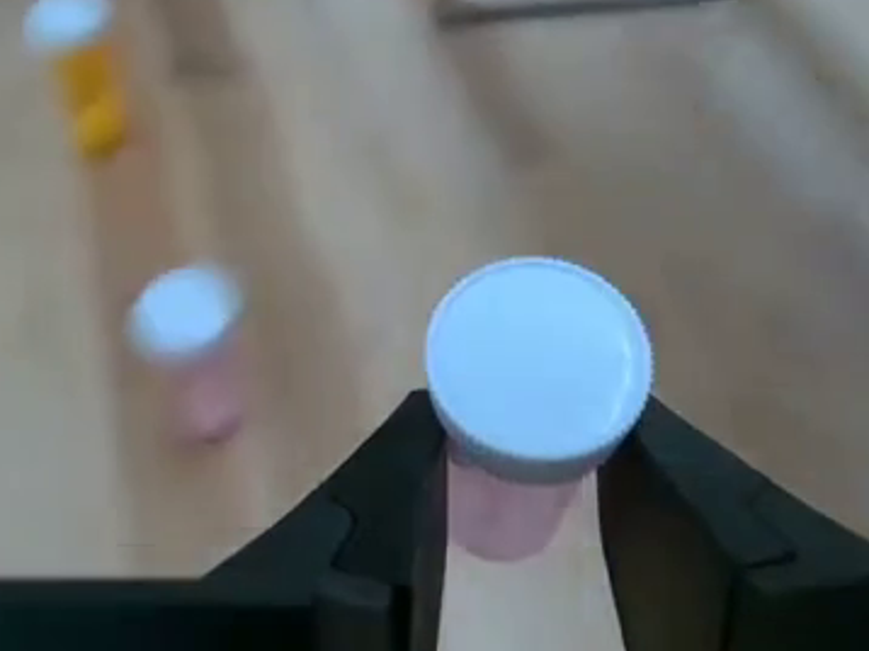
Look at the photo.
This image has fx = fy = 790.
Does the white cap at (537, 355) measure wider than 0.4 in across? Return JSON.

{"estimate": true}

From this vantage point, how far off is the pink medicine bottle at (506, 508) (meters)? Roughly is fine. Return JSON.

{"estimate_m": 0.10}

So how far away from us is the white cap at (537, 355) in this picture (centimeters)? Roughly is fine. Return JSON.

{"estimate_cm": 9}

